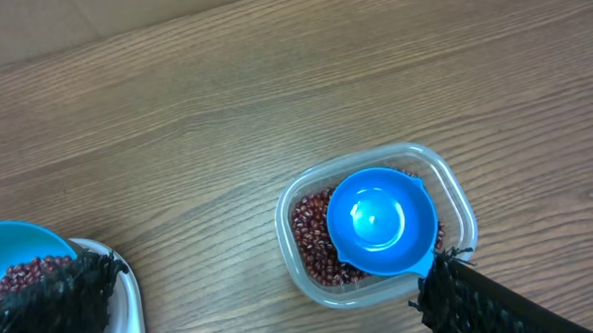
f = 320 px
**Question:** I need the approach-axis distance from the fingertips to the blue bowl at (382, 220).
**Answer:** 16.8 centimeters

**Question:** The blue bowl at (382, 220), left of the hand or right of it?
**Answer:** right

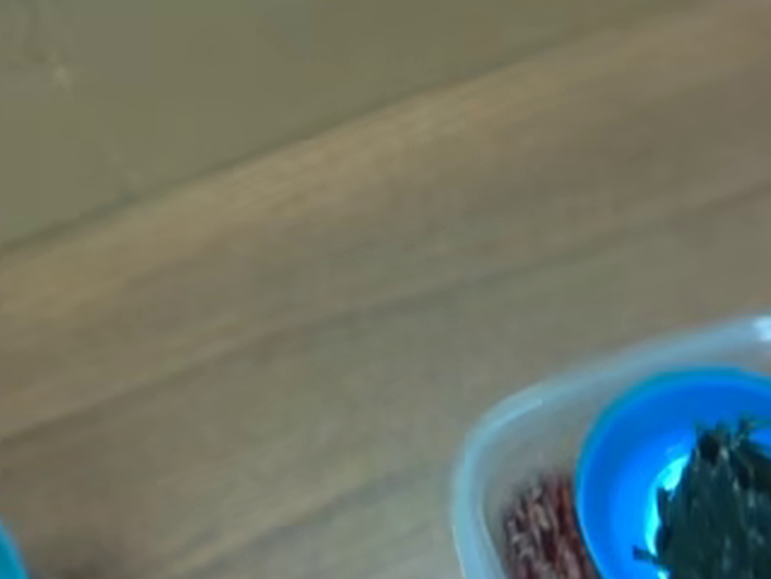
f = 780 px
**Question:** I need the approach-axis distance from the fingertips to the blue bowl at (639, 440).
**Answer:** 14.2 centimeters

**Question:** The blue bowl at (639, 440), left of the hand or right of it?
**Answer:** right

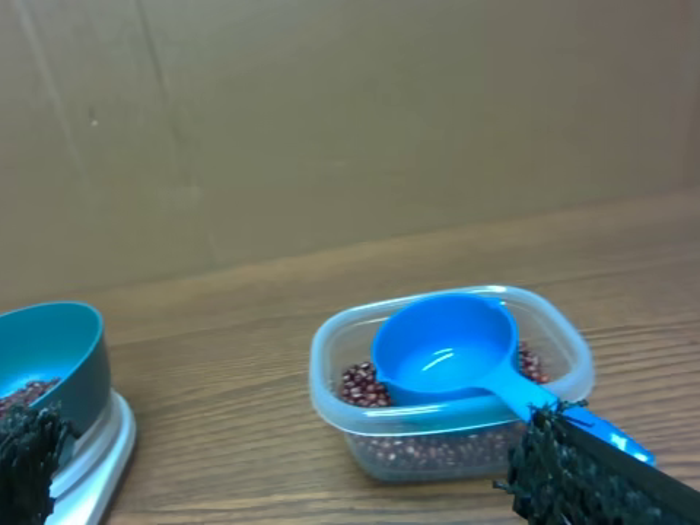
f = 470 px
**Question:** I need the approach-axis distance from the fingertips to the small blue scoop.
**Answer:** 20.2 centimeters

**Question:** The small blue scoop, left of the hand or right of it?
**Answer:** right

